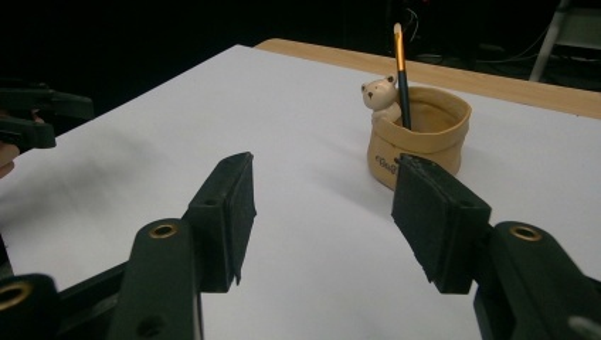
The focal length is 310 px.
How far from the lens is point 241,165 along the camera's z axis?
9.4 cm

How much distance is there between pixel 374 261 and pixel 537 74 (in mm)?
1706

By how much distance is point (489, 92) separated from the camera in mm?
427

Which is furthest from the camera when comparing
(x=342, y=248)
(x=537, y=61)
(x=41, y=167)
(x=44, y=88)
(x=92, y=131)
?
(x=537, y=61)

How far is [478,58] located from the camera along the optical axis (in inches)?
71.40

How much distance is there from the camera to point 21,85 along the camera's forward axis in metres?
0.322

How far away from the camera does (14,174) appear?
0.435 meters

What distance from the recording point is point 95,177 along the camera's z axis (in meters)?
0.399

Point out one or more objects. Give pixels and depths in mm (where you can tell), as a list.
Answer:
- cup (420, 133)
- pencil (401, 67): 276 mm

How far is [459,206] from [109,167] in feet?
1.468

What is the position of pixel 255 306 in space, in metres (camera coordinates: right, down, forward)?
(-0.034, 0.106, 0.237)

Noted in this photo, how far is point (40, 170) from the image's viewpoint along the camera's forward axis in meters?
0.433

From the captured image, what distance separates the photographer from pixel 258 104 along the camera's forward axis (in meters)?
0.469

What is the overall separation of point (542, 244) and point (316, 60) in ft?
1.902

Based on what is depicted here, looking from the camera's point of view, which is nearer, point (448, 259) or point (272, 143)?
point (448, 259)

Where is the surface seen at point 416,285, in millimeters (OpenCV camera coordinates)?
(86, 86, 228)

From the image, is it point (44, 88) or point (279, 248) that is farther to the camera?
point (44, 88)

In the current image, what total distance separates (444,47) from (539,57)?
0.524 meters
